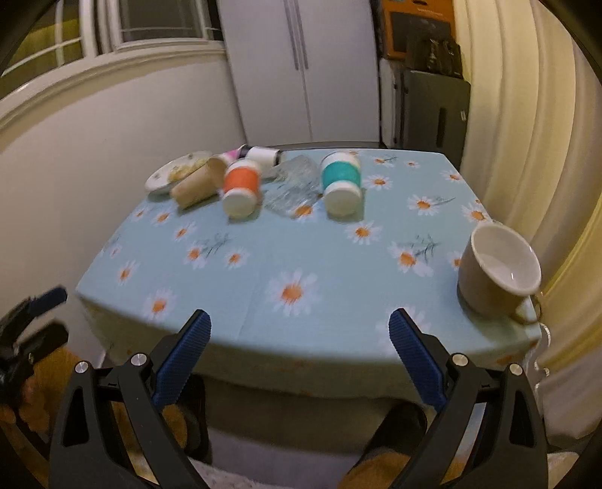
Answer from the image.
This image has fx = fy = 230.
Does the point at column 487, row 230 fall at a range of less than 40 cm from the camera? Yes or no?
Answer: Yes
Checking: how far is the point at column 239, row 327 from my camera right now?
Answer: 23.8 cm
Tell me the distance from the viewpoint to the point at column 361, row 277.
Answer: 26.4 cm
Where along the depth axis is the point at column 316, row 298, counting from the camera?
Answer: 25.4 cm
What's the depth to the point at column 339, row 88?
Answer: 126.7 cm
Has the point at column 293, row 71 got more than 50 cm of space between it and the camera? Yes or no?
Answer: Yes
